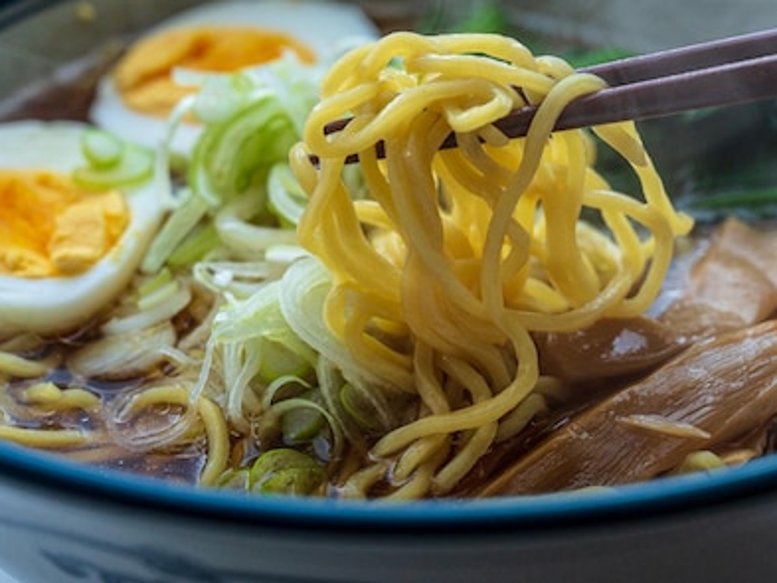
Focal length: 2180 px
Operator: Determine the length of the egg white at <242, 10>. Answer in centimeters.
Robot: 5.7cm
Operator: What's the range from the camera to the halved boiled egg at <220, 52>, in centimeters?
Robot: 43.4cm
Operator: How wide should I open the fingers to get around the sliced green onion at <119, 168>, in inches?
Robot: 0.4in
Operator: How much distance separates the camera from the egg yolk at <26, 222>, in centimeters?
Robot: 38.5cm
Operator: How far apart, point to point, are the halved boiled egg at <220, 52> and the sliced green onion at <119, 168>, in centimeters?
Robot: 4.8cm
